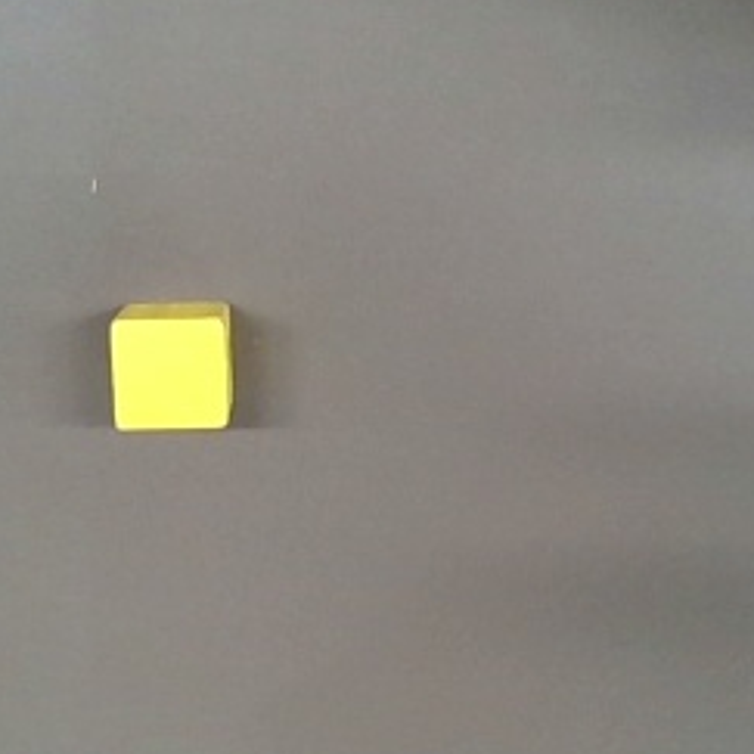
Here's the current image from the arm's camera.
I'm curious how wide the yellow block is. Answer in inches. Answer in JSON. Answer: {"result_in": 2.0}
camera to the yellow block distance pls
Answer in inches. Answer in JSON. Answer: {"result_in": 20.5}
